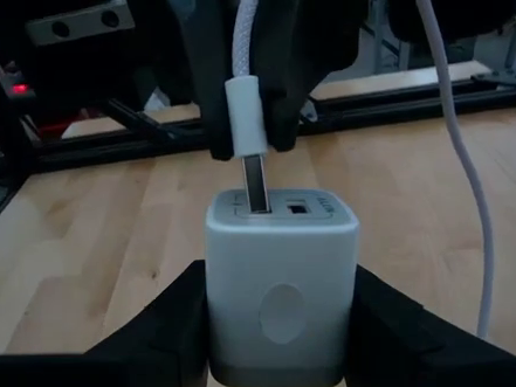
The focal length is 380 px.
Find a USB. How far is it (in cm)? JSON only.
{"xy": [249, 105], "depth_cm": 8.3}
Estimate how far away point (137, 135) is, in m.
0.579
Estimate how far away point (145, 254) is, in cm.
40.0
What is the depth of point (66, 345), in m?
0.323
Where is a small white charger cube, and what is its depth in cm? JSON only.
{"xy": [281, 298], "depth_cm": 7.9}
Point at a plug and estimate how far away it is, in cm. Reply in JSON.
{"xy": [258, 185], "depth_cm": 8.5}
